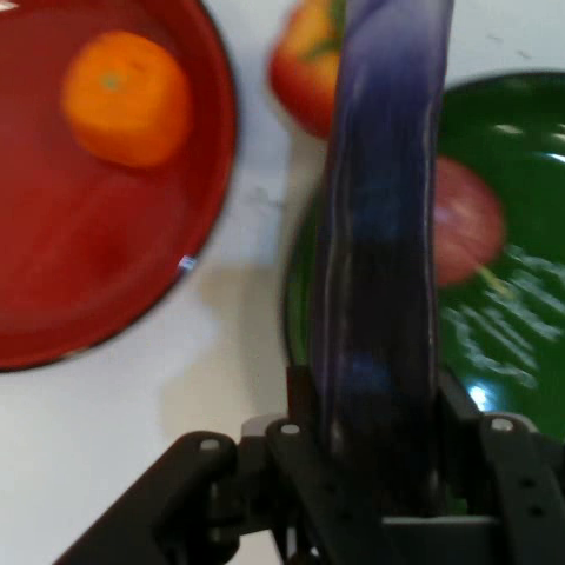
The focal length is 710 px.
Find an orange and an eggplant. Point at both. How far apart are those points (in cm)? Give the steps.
Orange: pixel (125, 97), depth ≈ 35.1 cm
Eggplant: pixel (381, 237), depth ≈ 16.4 cm
Gap in the image plane ≈ 12.0 cm
Depth gap = 35.1 - 16.4 = 18.7 cm
Total distance = √(gap in the image plane² + depth gap²) = √(12.0² + 18.7²) = 22.2 cm
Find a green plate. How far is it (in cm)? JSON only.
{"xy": [559, 106], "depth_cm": 36.5}
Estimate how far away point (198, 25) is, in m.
0.37
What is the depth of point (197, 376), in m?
0.38
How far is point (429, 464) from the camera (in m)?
0.15
